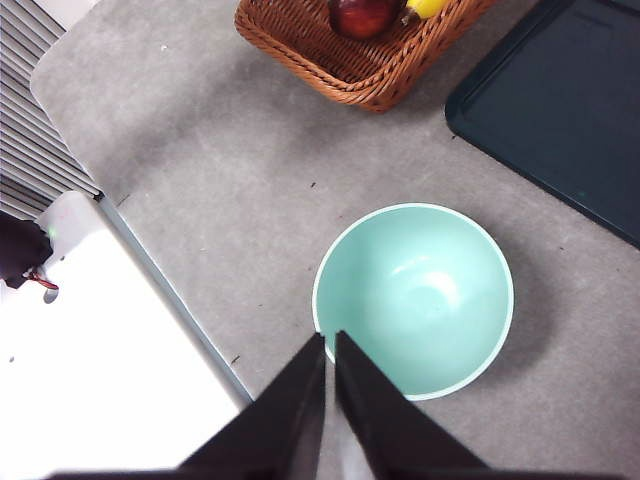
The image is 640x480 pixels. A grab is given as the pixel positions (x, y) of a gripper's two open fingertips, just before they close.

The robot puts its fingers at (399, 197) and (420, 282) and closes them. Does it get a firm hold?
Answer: Yes

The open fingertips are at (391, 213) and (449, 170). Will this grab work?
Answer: No

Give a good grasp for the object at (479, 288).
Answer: [[439, 286], [509, 245]]

